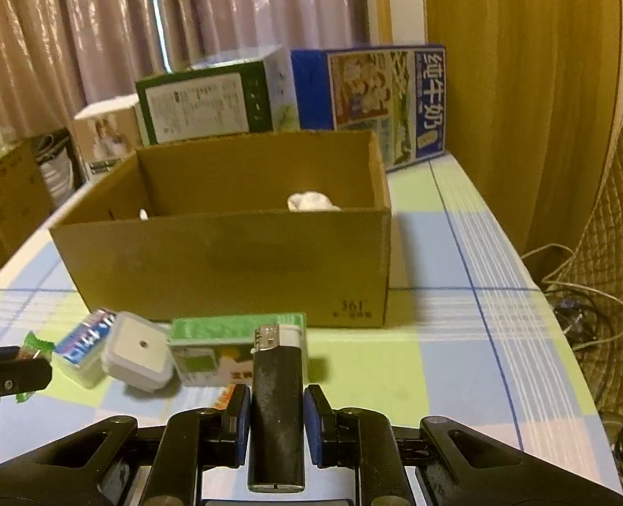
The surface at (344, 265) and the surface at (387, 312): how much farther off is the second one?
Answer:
6.0 cm
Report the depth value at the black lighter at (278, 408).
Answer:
11.8 cm
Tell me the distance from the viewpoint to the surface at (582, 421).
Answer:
25.5 cm
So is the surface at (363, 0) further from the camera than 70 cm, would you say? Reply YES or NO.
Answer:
YES
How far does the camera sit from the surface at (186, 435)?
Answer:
7.6 cm
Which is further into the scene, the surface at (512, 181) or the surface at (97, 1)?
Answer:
The surface at (97, 1)
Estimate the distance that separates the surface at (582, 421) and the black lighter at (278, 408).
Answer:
30.1 cm
